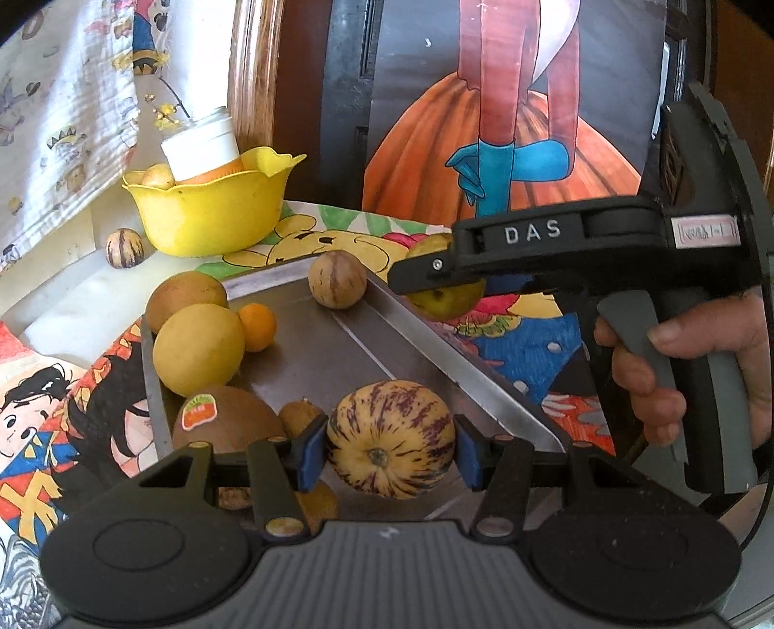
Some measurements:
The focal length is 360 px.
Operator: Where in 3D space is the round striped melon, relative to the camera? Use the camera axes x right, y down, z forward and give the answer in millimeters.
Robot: [1, 35, 119]
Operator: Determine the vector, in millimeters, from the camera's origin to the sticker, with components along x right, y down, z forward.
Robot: [-83, 34, 139]
